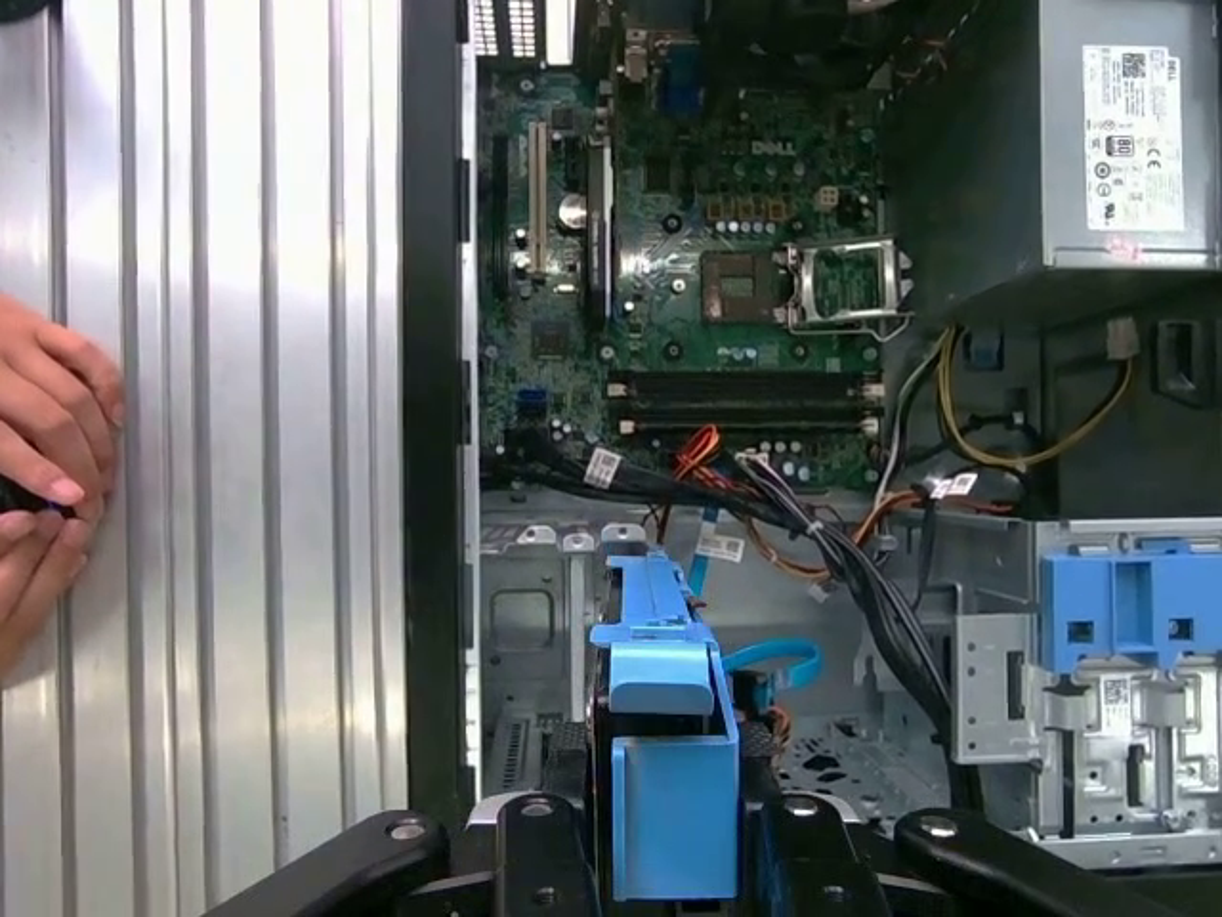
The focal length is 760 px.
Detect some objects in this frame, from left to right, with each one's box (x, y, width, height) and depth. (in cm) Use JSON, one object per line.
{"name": "green motherboard", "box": [477, 71, 403, 418], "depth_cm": 44.4}
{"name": "black cable bundle", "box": [489, 430, 494, 380], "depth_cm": 34.5}
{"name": "grey power supply", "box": [884, 0, 336, 325], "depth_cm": 31.6}

